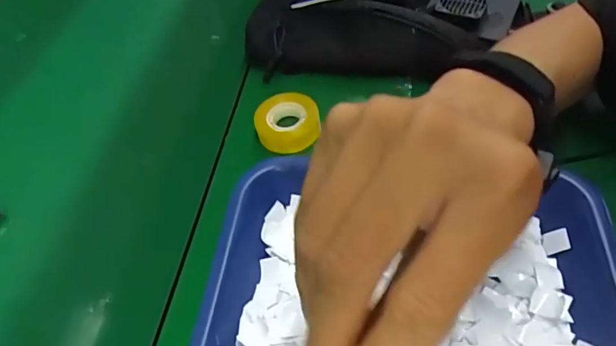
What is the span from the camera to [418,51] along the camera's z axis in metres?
0.399

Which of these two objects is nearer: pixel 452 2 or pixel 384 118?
pixel 384 118

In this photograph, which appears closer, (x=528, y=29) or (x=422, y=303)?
(x=422, y=303)

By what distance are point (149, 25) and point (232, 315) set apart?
1.884 ft

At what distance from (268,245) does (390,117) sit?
0.209m

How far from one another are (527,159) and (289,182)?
23.4 centimetres

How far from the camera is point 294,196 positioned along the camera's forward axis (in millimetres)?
333

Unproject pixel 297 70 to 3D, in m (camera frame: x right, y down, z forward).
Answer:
(-0.011, -0.106, 0.444)

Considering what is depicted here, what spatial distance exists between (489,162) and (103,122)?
29.99 inches

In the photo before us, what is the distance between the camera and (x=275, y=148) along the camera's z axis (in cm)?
38.2

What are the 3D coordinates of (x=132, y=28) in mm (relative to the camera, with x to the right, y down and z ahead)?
(-292, -241, 712)

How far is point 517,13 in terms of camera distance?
393 millimetres

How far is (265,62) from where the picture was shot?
447 millimetres

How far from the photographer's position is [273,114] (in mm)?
398

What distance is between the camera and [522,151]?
4.56 inches

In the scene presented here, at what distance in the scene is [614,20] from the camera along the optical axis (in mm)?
281

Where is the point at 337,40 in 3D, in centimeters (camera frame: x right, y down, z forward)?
(2.9, -13.2, 42.5)

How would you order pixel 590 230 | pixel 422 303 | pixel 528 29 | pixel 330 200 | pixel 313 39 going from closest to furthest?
1. pixel 422 303
2. pixel 330 200
3. pixel 590 230
4. pixel 528 29
5. pixel 313 39

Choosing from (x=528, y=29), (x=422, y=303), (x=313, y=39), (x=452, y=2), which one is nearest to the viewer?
(x=422, y=303)

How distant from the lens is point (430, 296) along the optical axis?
0.369 feet

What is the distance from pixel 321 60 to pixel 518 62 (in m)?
0.249

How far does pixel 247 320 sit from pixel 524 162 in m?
0.213

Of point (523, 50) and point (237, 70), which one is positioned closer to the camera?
point (523, 50)
